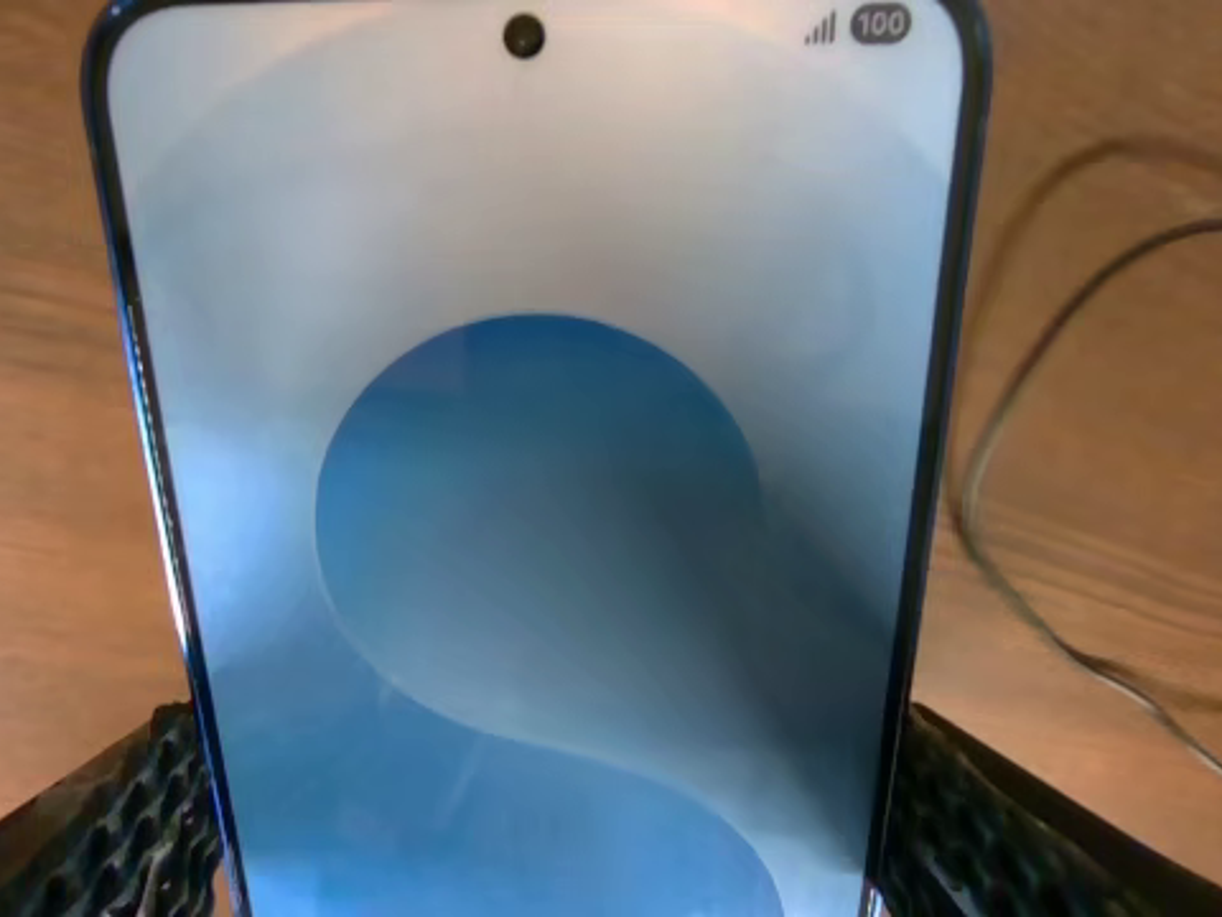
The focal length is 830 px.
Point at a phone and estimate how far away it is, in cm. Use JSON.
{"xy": [540, 243], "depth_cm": 7.0}
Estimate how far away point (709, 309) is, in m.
0.072
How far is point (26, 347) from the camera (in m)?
0.251
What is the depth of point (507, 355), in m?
0.073
